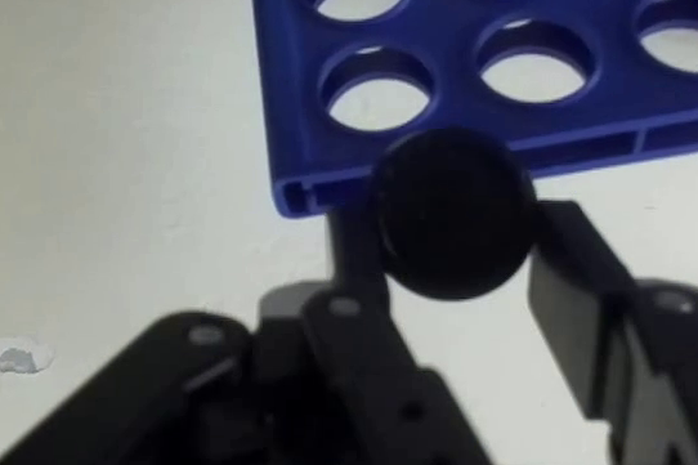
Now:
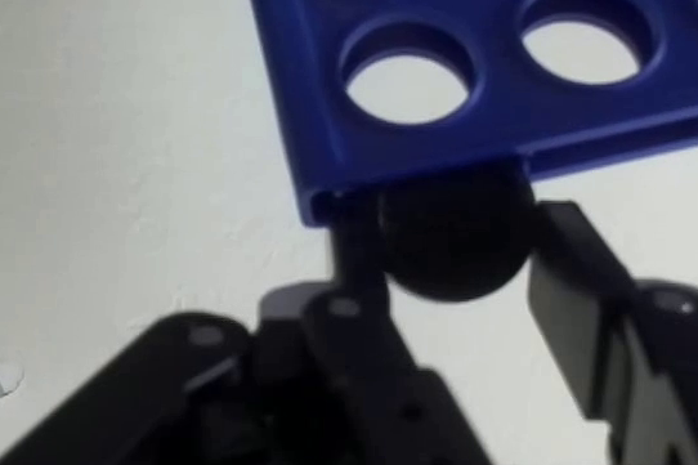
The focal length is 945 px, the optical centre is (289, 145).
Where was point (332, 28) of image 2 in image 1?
[318, 51]
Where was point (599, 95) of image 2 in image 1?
[536, 111]
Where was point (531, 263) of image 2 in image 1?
on the gripper
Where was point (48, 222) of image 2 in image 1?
[90, 224]
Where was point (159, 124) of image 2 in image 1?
[200, 147]
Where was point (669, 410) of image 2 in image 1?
on the gripper
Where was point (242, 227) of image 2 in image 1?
[268, 244]
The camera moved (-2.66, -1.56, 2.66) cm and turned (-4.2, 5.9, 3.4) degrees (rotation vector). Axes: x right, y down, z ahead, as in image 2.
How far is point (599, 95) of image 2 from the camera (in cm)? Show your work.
In image 1: (536, 111)
Lens distortion: small
Corrected for the turn = (536, 111) rotated by (4.2, -5.9, -3.4) degrees = (431, 31)
Disparity in x = 431 - 599 = -168 px
Pixels from centre = 431 - 289 = 142 px
Depth = (focal length · move right - pixels from centre · move ahead) / disparity = (945 · (-2.66) - 142 · 2.66) / (-168) = (-2513.7 - 377.72) / (-168) = -2891.42 / (-168) = 17.2 cm
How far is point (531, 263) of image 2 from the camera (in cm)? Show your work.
In image 1: it moves with the camera, so can't triangulate
Estimated depth ≈ 17.0 cm
